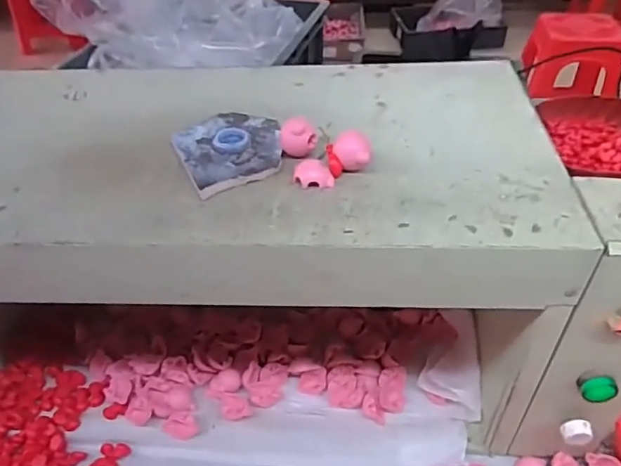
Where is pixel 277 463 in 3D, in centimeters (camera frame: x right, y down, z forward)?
(-3.5, 23.8, 52.9)

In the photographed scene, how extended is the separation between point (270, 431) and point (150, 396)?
0.14 metres

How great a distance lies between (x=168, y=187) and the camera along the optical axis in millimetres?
417

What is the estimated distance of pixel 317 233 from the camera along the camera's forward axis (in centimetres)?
37.5

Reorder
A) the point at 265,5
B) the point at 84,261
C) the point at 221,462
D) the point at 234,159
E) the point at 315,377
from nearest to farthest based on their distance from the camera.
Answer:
the point at 84,261 → the point at 234,159 → the point at 221,462 → the point at 315,377 → the point at 265,5

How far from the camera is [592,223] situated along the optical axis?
0.38 m

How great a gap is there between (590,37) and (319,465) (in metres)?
2.12

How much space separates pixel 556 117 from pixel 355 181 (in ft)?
2.50

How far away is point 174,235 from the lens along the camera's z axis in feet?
1.21

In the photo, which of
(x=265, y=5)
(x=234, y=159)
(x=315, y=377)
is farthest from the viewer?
(x=265, y=5)

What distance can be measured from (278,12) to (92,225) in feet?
2.51

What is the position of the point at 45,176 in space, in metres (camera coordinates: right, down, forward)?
(-0.215, -0.045, 0.433)

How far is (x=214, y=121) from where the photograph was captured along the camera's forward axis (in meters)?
0.48

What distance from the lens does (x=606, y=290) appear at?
382 millimetres

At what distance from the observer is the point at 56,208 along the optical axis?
404 millimetres

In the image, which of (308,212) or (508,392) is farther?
(508,392)

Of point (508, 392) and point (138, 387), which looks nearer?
point (508, 392)

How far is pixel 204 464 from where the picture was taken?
1.723ft

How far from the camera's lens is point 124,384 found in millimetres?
576

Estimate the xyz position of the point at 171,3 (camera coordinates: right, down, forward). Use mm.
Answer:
(-264, -428, 1047)

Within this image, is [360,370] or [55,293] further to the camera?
[360,370]

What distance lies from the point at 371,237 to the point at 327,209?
44 mm

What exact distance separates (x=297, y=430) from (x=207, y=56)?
2.394 feet
